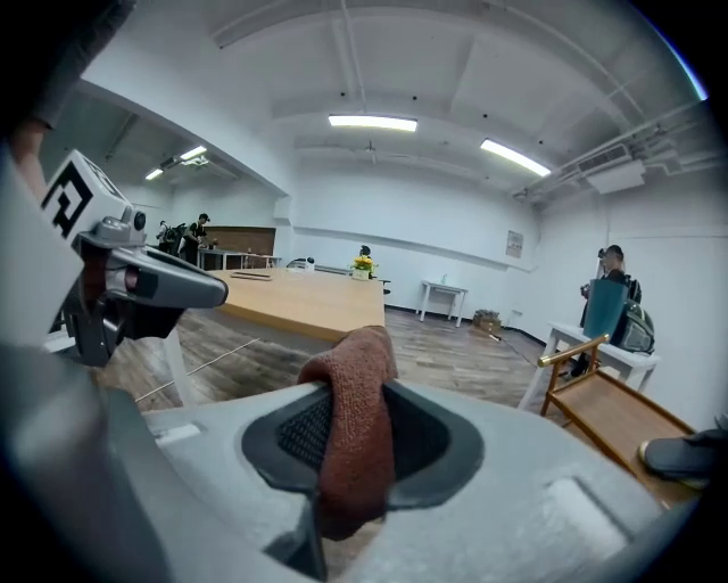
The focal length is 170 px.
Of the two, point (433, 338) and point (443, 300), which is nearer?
point (433, 338)

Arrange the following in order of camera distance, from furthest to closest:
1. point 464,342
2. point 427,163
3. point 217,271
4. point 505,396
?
1. point 427,163
2. point 464,342
3. point 505,396
4. point 217,271

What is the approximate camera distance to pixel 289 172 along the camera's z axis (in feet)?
9.418

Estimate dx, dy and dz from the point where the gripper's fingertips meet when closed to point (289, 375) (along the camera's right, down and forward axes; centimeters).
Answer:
(-55.9, 54.8, 102.4)

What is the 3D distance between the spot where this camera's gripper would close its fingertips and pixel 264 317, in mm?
267

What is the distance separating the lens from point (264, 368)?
1123mm

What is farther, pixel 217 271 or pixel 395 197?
pixel 395 197

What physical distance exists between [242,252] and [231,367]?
3783mm

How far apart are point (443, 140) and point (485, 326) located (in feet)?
11.751

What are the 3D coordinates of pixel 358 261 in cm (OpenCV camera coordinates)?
(-5.5, -23.2, 122.2)

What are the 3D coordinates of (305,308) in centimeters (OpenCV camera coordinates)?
(-14.3, 3.4, 38.9)

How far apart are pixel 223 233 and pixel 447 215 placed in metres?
5.541

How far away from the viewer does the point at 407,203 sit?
3.123 metres

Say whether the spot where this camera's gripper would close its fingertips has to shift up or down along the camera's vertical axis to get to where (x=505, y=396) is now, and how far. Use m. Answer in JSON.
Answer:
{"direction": "down", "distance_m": 0.836}

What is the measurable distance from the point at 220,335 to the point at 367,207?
10.449ft

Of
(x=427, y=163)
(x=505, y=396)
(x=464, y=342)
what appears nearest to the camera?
(x=505, y=396)

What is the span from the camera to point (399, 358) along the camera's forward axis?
65.23 inches

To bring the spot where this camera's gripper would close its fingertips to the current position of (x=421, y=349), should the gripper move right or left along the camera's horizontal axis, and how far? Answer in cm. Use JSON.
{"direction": "right", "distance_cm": 65.5}

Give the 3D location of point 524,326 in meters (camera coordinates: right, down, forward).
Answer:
(3.584, 0.741, 3.025)

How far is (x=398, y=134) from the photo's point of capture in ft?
7.623

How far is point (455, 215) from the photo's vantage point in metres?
3.058

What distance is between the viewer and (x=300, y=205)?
3.349 metres

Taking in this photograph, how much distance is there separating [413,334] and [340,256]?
2161 millimetres

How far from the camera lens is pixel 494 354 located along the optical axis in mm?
1937

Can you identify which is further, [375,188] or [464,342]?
[375,188]

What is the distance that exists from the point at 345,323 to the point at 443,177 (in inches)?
153.60

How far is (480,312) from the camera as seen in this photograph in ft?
10.618
